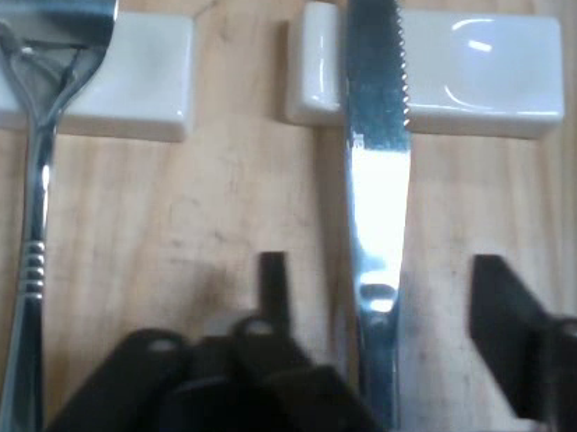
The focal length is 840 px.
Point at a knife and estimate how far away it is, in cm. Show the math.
Location: (373, 132)
Opposite edges: (345, 156), (409, 155)
Span in the image = sqrt((409 - 345)^2 + (156 - 155)^2) = 64 px
Real span ≈ 1.7 cm
Depth = focal length * real span / span in the image = 840 * 1.7 / 64 = 22.3 cm
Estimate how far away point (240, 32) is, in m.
0.25
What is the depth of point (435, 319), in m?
0.23
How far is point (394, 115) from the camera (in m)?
0.23
